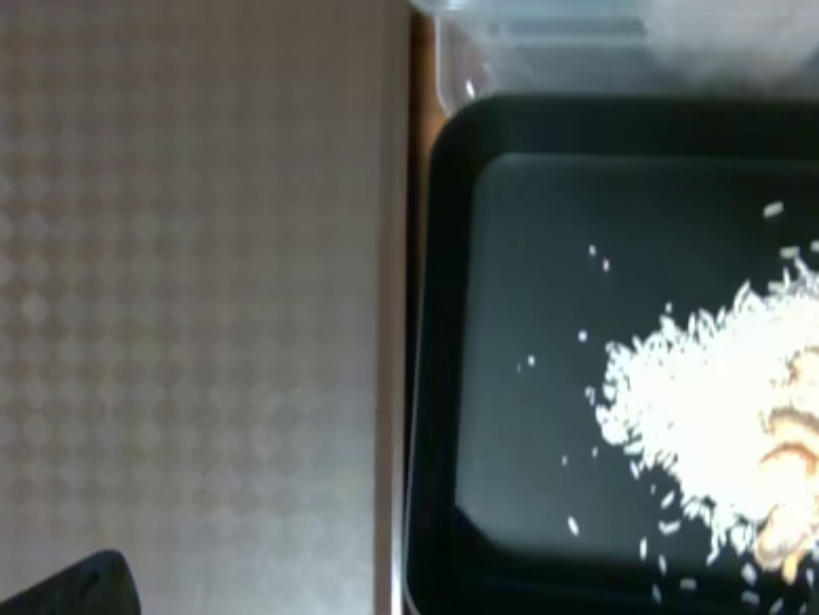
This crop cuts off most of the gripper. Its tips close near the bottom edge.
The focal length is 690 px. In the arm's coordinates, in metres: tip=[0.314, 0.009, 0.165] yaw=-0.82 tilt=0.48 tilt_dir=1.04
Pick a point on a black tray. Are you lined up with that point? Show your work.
Black tray: pixel (641, 180)
Where the gripper would land: (524, 461)
Offset right in the image ≈ 0.043 m
Offset up in the image ≈ 0.108 m
Image right, in the arm's axes = (cos(yaw), sin(yaw)) = (cos(-0.82), sin(-0.82)) = (0.682, -0.731)
Image up, in the arm's axes = (-sin(yaw), cos(yaw)) = (0.731, 0.682)
Move = offset right × image right + offset up × image up = 0.043 × (0.682, -0.731) + 0.108 × (0.731, 0.682) = (0.108, 0.042) m
Goal = tip + move = (0.314, 0.009) + (0.108, 0.042) = (0.422, 0.051) m
Length of the move = √(0.108² + 0.042²) = 0.116 m
Lined up (within 0.02 m)? 0.116 ≥ 0.02, so no
